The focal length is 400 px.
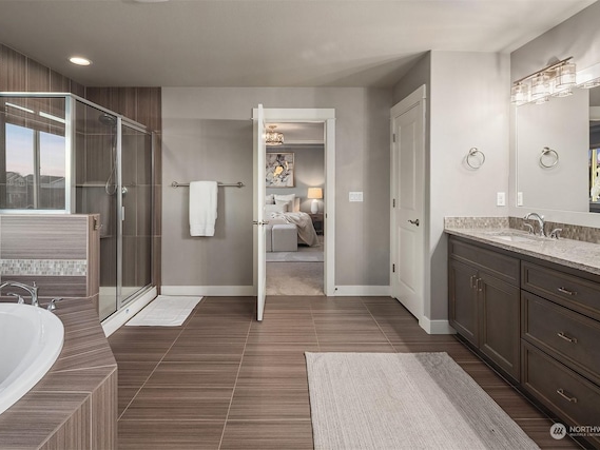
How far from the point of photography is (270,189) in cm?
977

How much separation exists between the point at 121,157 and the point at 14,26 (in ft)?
3.90

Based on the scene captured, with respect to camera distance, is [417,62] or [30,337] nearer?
[30,337]

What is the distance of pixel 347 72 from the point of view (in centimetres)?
382

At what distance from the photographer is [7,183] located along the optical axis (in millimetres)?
2709

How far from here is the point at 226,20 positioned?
2696mm

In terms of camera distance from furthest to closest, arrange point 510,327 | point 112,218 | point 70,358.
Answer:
point 112,218 → point 510,327 → point 70,358

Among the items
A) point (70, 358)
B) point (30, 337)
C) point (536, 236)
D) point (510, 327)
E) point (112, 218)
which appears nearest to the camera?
point (70, 358)

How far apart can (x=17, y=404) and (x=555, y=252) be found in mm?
2385

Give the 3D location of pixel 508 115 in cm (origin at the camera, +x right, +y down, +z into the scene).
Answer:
(172, -91, 331)

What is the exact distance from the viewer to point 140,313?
3.78m

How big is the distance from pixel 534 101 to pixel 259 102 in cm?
263

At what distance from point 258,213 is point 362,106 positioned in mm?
1788

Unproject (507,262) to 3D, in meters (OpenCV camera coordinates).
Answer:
(1.24, 0.23, 2.38)

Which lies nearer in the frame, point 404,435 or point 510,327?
point 404,435

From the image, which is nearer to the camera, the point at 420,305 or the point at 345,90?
the point at 420,305

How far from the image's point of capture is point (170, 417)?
6.62 feet

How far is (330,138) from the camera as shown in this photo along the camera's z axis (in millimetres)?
4376

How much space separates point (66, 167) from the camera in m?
2.71

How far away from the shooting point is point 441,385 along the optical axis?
7.82 ft

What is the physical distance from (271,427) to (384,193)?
3055 millimetres

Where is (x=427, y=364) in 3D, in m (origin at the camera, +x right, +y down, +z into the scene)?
(0.86, 0.94, 2.69)

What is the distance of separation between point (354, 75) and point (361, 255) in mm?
1919
